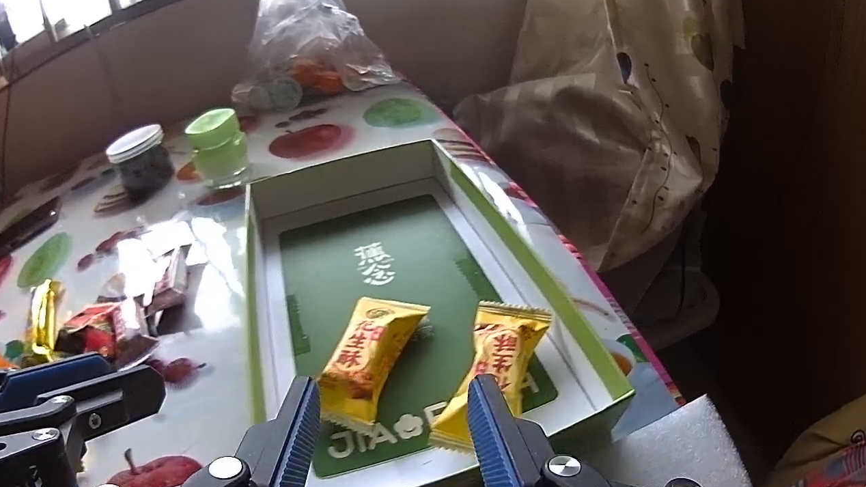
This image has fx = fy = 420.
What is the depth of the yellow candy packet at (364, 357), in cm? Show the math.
True size ≈ 2.8 cm
Edges: (337, 344), (391, 370)
Size in pixels = √((391 - 337)² + (370 - 344)²) = 60 px
Distance = focal length · true size / size in pixels = 420 · 2.8 / 60 = 19.6 cm
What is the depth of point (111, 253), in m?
0.325
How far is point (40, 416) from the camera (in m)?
0.079
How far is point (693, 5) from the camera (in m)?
0.356
